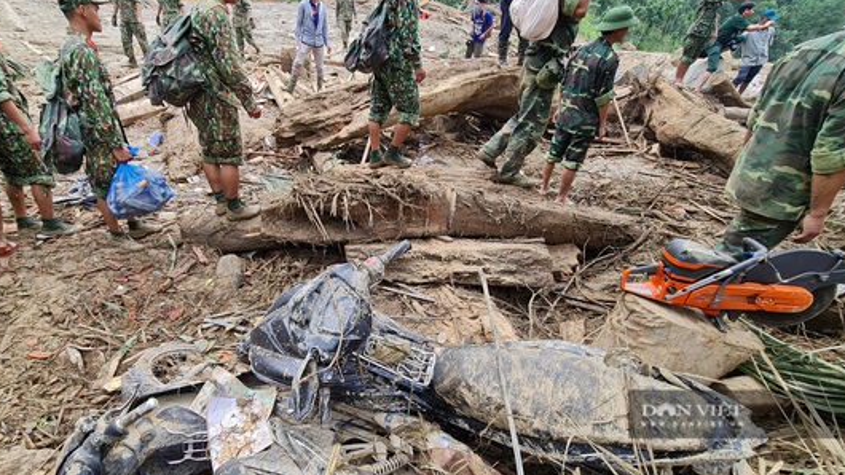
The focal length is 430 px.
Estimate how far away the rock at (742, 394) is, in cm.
241.4
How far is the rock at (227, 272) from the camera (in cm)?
378.7
